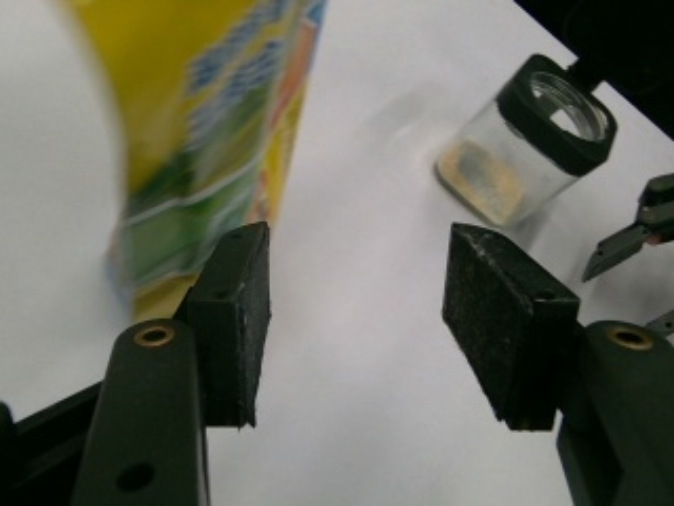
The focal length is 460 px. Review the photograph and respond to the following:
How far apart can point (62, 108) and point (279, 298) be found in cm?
14.7

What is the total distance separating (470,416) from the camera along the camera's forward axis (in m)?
0.249

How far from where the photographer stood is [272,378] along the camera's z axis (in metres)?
0.210

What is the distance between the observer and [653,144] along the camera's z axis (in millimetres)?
511

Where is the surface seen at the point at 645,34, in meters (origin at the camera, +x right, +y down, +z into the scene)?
(0.189, -0.134, 0.288)

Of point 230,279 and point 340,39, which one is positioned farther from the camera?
point 340,39

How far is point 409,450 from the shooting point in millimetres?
224

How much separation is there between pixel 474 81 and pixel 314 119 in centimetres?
19.1

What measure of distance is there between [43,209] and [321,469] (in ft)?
0.557

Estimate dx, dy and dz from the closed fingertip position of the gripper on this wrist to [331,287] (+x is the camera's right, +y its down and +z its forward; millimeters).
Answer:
(-7, 17, 136)

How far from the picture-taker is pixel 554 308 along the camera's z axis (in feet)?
0.240

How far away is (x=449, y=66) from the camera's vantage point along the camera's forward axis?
0.411 metres

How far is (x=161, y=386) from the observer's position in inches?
2.36

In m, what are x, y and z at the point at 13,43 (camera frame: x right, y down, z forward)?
(-0.171, -0.111, 0.231)

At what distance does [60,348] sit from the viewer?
0.176m

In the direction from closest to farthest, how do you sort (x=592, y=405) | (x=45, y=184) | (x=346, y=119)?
(x=592, y=405)
(x=45, y=184)
(x=346, y=119)

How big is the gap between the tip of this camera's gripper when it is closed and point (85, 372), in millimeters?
131

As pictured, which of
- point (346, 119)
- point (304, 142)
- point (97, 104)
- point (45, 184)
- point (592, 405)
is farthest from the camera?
point (346, 119)

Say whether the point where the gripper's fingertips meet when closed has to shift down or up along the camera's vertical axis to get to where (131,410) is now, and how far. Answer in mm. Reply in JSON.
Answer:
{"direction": "down", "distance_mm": 18}

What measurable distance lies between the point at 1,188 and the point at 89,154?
1.66 inches

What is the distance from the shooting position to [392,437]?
22.3 cm

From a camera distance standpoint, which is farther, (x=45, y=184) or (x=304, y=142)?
(x=304, y=142)

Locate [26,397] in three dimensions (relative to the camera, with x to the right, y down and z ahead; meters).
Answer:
(-0.116, 0.054, 0.163)

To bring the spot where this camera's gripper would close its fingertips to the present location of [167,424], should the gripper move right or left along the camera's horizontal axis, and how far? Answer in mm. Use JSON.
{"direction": "left", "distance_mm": 24}

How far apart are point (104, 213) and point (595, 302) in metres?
0.333

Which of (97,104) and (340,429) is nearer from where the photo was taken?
(340,429)

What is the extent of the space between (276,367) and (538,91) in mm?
244
